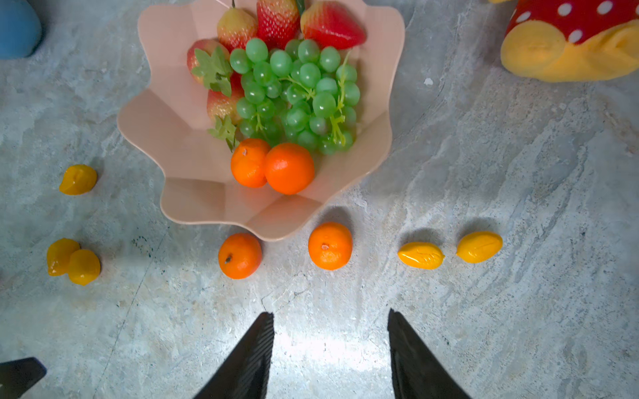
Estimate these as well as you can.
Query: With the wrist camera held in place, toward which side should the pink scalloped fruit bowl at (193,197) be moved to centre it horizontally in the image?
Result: Right.
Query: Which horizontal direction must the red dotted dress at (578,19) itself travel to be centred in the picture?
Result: Left.
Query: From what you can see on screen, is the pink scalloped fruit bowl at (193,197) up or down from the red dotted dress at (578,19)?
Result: Down.
